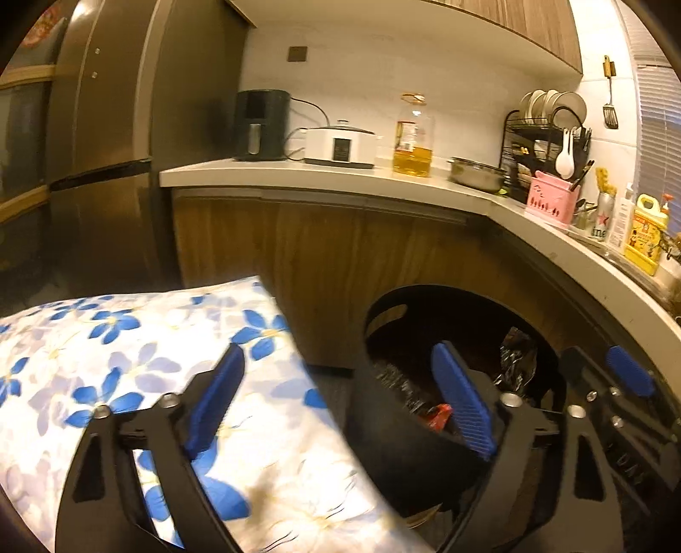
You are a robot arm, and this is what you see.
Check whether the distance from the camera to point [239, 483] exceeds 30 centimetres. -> nope
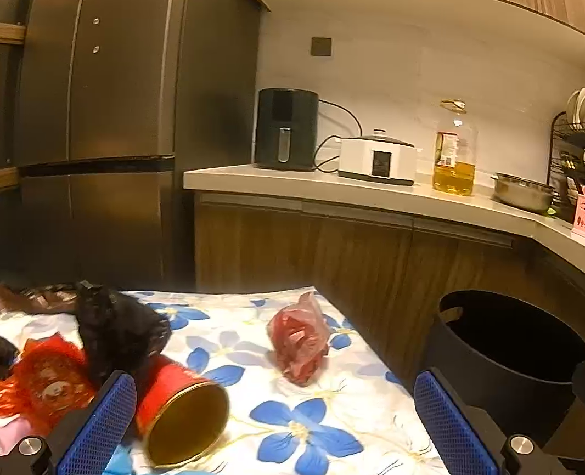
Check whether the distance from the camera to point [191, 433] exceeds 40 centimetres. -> nope
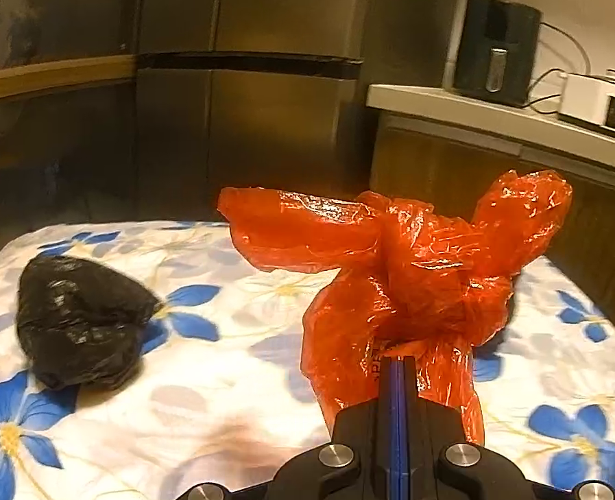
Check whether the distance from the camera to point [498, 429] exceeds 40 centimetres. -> nope
